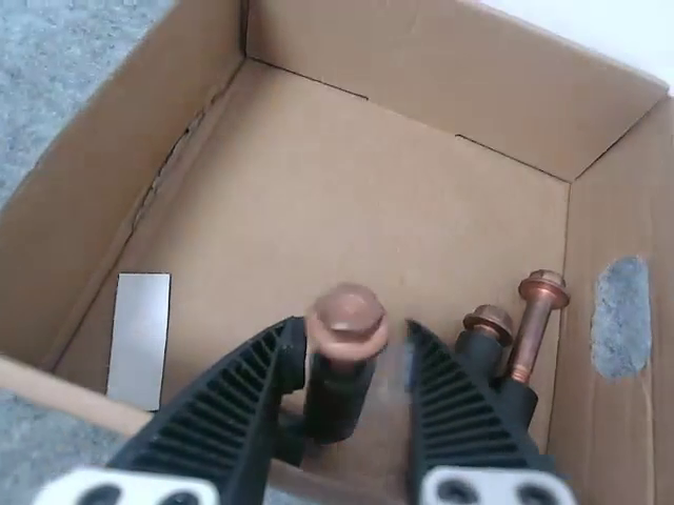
checking depth order, the surface at (389, 426) or the surface at (497, 437) nearer the camera?
Answer:
That's the surface at (497, 437).
Let me know the depth of the box wall at (628, 316).
Answer:
About 17.7 cm from the camera.
What margin of depth does the surface at (473, 67) have over the surface at (195, 397)?
Answer:
Roughly 12.2 cm farther from the camera.
